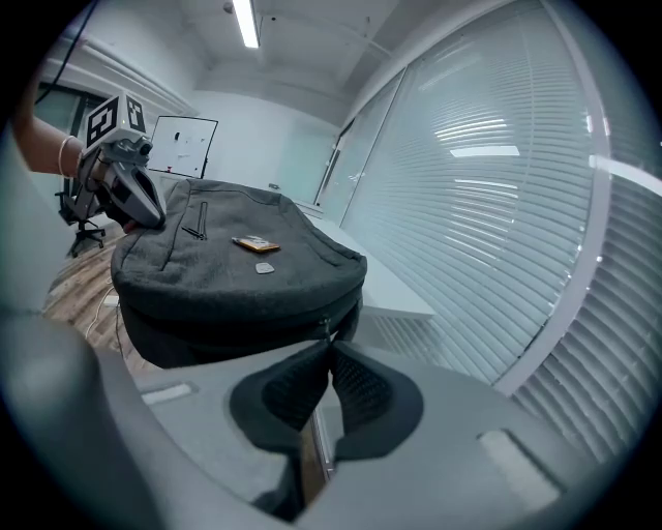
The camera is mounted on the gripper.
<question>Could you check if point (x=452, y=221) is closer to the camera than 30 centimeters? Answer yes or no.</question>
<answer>No</answer>
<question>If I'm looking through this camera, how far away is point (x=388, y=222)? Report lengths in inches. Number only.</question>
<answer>24.8</answer>
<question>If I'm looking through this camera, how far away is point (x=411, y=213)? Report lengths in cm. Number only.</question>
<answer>51.6</answer>
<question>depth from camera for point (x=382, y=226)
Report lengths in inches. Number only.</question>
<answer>26.2</answer>
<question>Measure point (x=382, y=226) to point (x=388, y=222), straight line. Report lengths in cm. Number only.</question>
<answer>4.1</answer>
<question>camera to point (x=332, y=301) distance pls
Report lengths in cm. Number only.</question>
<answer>14.0</answer>
